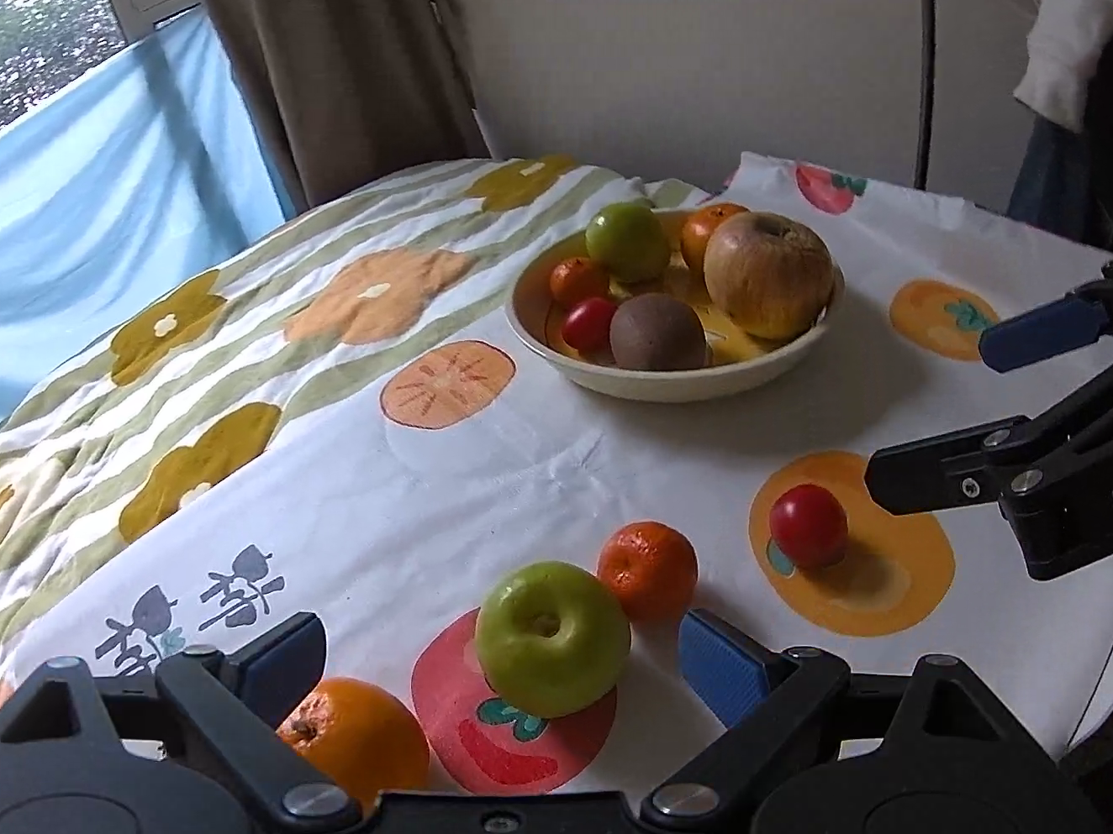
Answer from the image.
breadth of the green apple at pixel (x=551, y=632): 2 inches
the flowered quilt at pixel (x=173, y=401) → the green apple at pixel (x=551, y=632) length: 33 inches
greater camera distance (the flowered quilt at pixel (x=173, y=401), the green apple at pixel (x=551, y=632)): the flowered quilt
